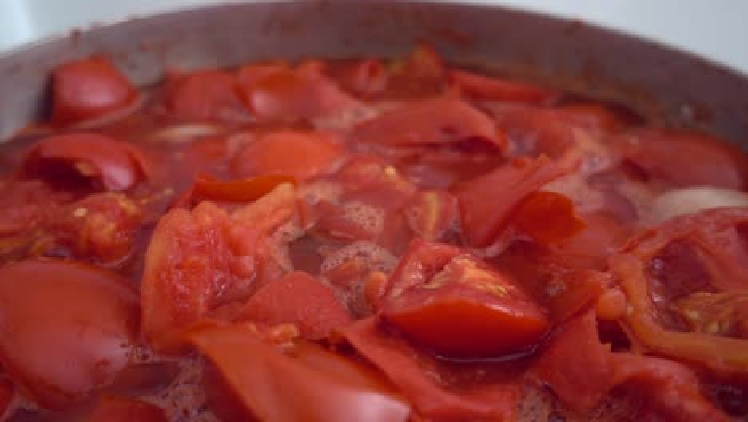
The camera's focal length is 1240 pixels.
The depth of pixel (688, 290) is 14.7 inches.
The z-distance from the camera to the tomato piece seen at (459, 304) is 13.5 inches.
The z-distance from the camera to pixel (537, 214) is 15.4 inches.
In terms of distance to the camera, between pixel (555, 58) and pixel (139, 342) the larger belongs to pixel (555, 58).
